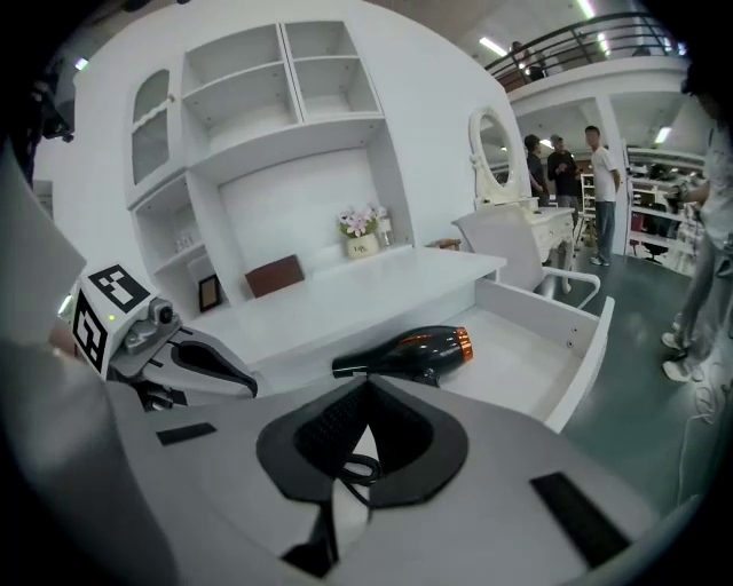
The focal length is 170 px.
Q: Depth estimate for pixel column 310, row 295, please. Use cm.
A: 44.9
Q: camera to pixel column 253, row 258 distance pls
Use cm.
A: 69.3
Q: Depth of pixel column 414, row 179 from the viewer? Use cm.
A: 82.6
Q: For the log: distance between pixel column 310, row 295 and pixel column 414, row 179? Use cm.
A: 83.3
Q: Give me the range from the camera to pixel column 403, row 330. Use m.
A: 0.354
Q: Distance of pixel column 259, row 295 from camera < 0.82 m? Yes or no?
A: Yes.
